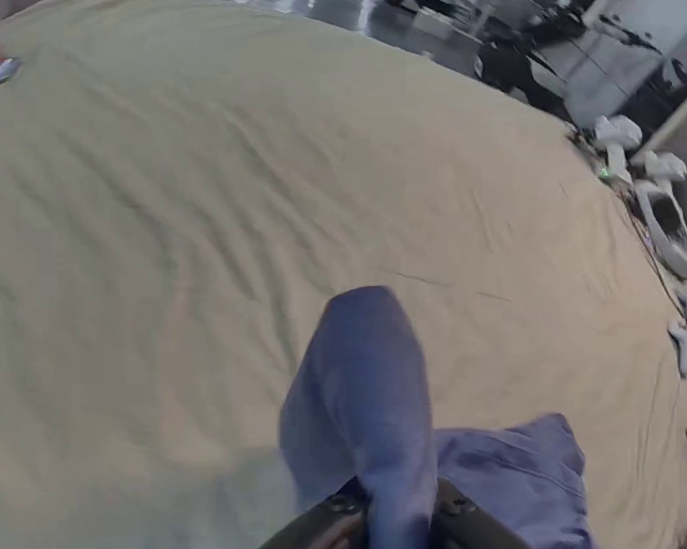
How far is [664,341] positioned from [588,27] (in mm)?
2451

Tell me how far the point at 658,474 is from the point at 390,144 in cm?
61.9

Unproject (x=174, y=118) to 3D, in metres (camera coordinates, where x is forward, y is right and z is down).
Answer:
(0.454, -0.224, -0.204)

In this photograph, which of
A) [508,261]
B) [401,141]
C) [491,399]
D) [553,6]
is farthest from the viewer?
[553,6]

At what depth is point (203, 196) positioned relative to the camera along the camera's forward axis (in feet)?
1.28

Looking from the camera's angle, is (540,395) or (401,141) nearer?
(540,395)

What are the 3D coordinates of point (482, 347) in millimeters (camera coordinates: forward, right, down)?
(382, 146, 77)

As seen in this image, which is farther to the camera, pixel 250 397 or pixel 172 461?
pixel 250 397

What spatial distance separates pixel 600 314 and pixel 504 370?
0.26 m

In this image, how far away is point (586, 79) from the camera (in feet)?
8.55

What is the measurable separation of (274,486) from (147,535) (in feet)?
0.33

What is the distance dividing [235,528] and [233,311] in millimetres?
174

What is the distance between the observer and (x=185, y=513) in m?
0.22

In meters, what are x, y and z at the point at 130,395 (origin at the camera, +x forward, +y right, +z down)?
(0.254, -0.163, 0.084)

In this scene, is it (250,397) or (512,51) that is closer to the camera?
(250,397)

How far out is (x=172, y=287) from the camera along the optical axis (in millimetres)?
319

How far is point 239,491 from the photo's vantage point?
0.779 feet

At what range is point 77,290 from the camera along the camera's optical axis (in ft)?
0.94

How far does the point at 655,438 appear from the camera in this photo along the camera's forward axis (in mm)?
381

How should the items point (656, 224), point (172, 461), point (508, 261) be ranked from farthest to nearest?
point (656, 224) → point (508, 261) → point (172, 461)

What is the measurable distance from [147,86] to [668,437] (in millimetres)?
925

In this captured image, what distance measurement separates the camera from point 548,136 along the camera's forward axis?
35.06 inches

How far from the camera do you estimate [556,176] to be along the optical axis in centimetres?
73.4
